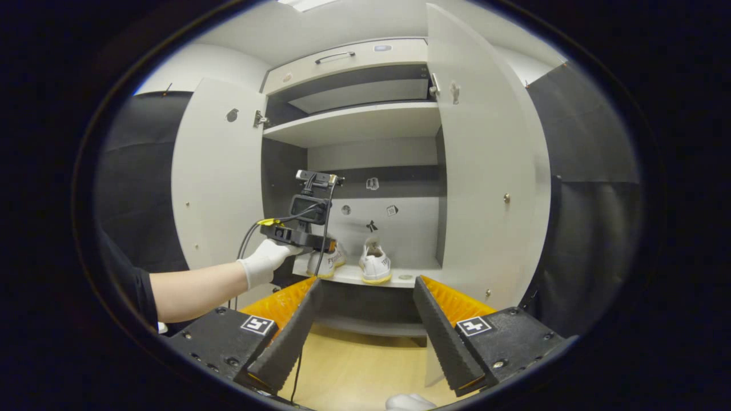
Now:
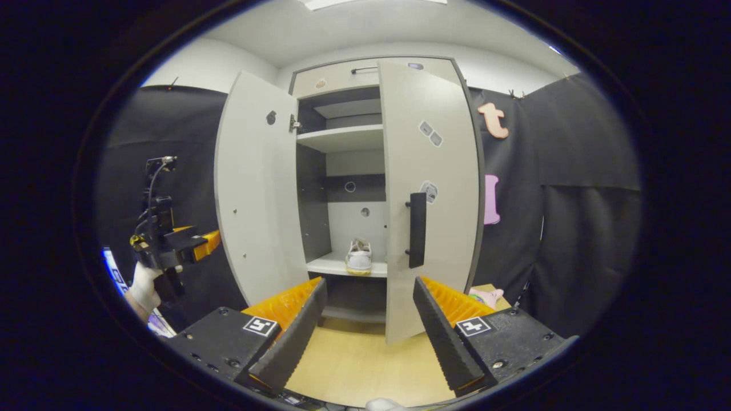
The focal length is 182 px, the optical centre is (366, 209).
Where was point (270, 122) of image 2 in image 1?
[231, 119]
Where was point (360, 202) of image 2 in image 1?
[341, 199]
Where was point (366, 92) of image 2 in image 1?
[332, 81]
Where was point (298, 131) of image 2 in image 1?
[265, 126]
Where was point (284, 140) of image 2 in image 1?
[247, 135]
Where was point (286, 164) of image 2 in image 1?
[249, 159]
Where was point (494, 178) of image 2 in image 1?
hidden
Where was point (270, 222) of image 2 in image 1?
[228, 217]
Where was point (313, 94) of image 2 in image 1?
[280, 89]
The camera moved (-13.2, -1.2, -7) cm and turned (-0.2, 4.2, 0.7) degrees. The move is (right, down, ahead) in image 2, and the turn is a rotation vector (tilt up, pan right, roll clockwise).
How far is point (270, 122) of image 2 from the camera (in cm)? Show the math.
Same point in image 1: (231, 119)
Lens distortion: too large to triangulate
Estimated depth ≈ 36.1 cm
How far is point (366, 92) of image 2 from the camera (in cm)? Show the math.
Same point in image 1: (332, 81)
Lens distortion: too large to triangulate
Estimated depth ≈ 46.6 cm
